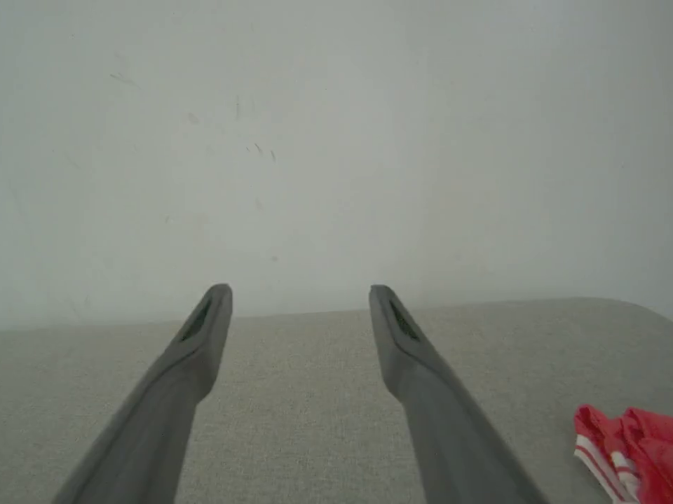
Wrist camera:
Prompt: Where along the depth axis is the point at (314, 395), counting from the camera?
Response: ~11.9 inches

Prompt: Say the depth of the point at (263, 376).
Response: ~13.0 inches

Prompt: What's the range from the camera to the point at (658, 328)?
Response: ~15.0 inches

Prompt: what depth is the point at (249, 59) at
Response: ~16.2 inches

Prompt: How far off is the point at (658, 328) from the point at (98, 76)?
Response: ~28.4 inches

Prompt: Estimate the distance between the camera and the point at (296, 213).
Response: ~19.8 inches

